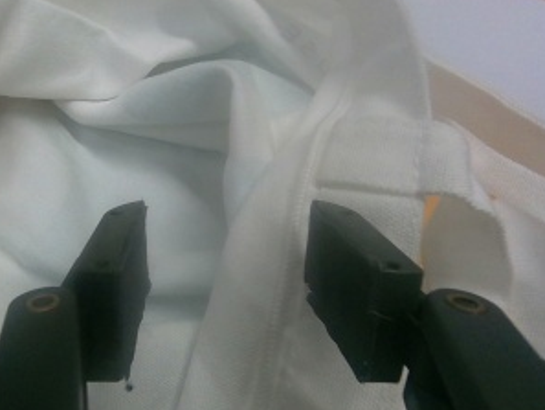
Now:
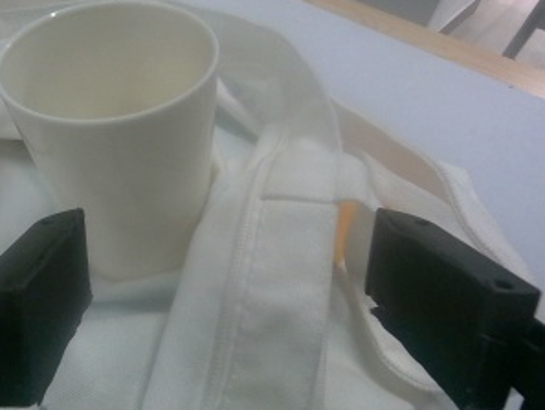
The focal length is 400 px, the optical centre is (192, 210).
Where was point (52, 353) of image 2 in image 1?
on the gripper
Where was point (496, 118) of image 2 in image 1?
out of view
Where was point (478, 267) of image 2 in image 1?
on the gripper
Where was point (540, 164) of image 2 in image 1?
out of view
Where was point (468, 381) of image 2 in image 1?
on the gripper
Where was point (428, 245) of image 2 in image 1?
on the gripper
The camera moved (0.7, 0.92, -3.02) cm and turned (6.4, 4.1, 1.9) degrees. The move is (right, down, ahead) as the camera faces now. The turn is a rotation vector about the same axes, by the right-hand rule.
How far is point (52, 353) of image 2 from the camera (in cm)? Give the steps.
Same point in image 1: it moves with the camera, so can't triangulate
Estimated depth ≈ 7.1 cm
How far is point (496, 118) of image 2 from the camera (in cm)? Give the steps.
Same point in image 1: out of view, so can't triangulate
Estimated depth ≈ 29.7 cm
